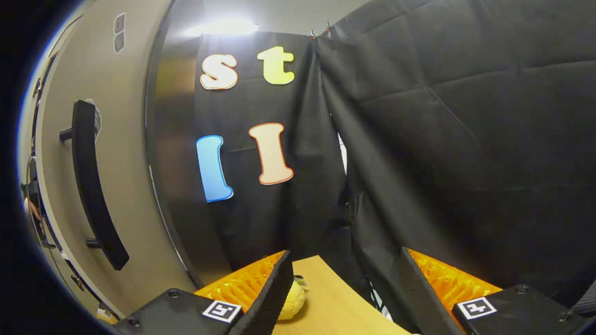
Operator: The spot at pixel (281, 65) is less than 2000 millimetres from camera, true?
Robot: yep
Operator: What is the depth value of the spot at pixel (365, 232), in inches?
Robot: Estimated at 36.1 inches.
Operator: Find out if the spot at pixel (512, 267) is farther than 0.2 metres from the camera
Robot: yep
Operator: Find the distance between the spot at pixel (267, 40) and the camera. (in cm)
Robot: Around 103.9 centimetres.
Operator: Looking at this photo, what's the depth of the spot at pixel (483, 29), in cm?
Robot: 30.5 centimetres, roughly.
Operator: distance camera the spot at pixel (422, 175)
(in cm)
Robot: That's 61.2 centimetres.
